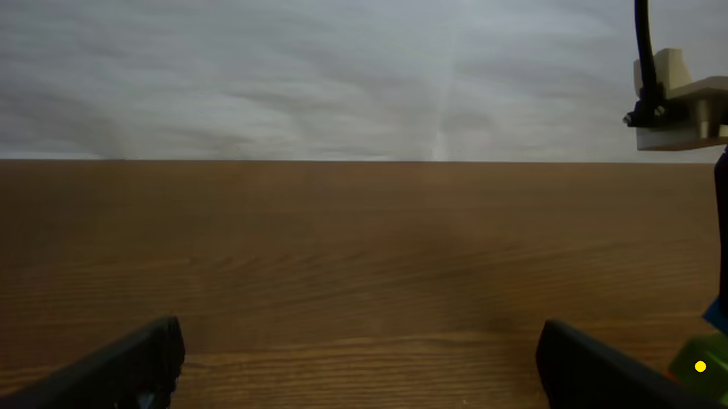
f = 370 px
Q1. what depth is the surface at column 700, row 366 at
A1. 22 cm

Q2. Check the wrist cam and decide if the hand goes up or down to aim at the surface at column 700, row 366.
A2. down

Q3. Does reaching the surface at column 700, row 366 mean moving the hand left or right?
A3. right

